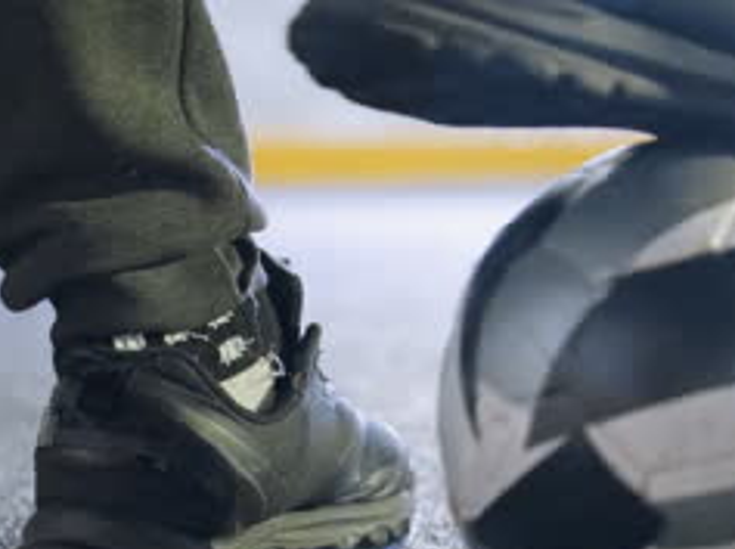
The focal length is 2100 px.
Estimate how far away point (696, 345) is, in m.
0.815
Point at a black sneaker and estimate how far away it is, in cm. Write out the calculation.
Pixel: (200, 473)
Opposite edges: (38, 504), (395, 435)
Size in the image = sqrt((395 - 38)**2 + (504 - 435)**2) = 364 px
True size ~ 16.5 cm
Depth = focal length * true size / size in the image = 2100 * 16.5 / 364 = 95.2 cm
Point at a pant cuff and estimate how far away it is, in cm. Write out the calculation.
Pixel: (150, 299)
Opposite edges: (54, 324), (240, 277)
Size in the image = sqrt((240 - 54)**2 + (324 - 277)**2) = 192 px
True size ~ 8.7 cm
Depth = focal length * true size / size in the image = 2100 * 8.7 / 192 = 95.2 cm
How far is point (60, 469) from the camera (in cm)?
95.8
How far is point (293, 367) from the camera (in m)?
1.028
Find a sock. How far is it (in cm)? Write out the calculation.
Pixel: (227, 352)
Opposite edges: (116, 336), (283, 364)
Size in the image = sqrt((283 - 116)**2 + (364 - 336)**2) = 169 px
True size ~ 8.0 cm
Depth = focal length * true size / size in the image = 2100 * 8.0 / 169 = 99.4 cm
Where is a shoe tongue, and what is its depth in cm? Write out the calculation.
Pixel: (280, 296)
Opposite edges: (265, 252), (293, 342)
Size in the image = sqrt((293 - 265)**2 + (342 - 252)**2) = 94 px
True size ~ 4.7 cm
Depth = focal length * true size / size in the image = 2100 * 4.7 / 94 = 105.0 cm
